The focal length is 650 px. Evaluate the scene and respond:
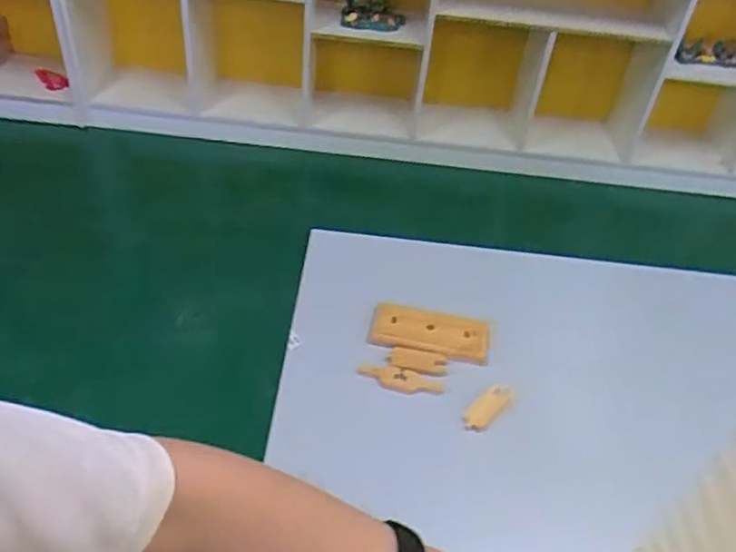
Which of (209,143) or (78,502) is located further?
(209,143)

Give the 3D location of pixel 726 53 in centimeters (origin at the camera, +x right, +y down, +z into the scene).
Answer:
(125.5, -78.0, 226.6)

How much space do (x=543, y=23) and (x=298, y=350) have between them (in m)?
1.84

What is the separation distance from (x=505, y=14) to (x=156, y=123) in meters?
1.30

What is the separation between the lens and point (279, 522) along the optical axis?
13.37 inches

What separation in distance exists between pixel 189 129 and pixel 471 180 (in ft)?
3.57

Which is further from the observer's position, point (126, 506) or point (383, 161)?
point (383, 161)

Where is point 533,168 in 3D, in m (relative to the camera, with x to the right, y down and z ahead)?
(0.624, -0.406, 2.446)

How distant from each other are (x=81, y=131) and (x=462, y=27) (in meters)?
1.52

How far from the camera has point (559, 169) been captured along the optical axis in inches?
95.53

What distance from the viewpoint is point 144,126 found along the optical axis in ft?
7.90

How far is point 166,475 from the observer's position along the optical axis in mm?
315

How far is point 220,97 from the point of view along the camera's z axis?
2386mm

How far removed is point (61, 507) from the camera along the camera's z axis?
0.26 metres

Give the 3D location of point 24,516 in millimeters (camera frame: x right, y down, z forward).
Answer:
(-131, 91, 246)

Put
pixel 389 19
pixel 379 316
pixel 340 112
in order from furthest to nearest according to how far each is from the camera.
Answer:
pixel 340 112 > pixel 389 19 > pixel 379 316

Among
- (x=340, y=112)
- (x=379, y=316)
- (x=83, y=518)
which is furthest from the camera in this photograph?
(x=340, y=112)

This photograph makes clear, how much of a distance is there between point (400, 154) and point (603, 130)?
74.9 cm

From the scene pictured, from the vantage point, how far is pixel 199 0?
2220mm

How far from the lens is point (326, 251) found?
81.2 centimetres

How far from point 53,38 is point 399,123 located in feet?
4.38

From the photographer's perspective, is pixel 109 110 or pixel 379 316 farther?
pixel 109 110

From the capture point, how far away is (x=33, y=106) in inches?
97.71
